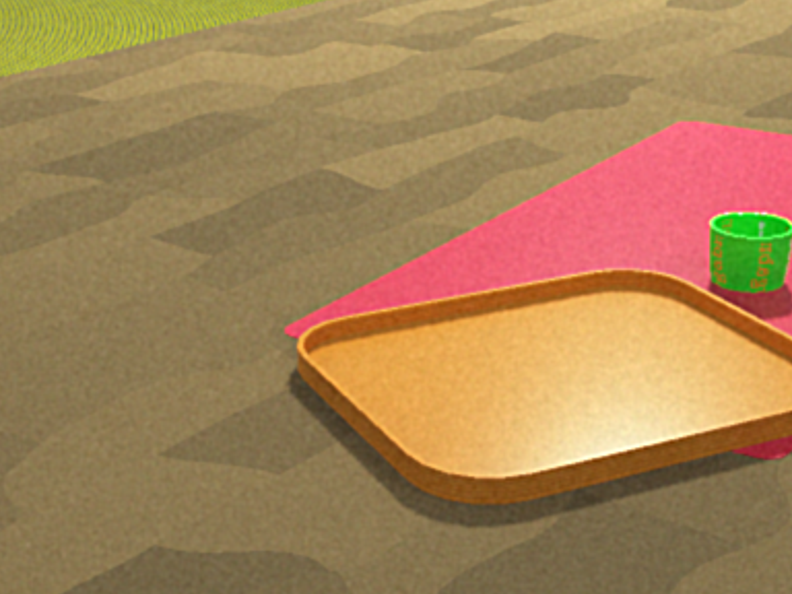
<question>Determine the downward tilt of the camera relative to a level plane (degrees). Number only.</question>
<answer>21</answer>
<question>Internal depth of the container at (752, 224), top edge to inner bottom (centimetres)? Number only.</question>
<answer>2</answer>
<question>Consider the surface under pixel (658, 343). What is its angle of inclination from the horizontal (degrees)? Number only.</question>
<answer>0</answer>
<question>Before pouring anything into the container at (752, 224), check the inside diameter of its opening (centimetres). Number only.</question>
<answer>3</answer>
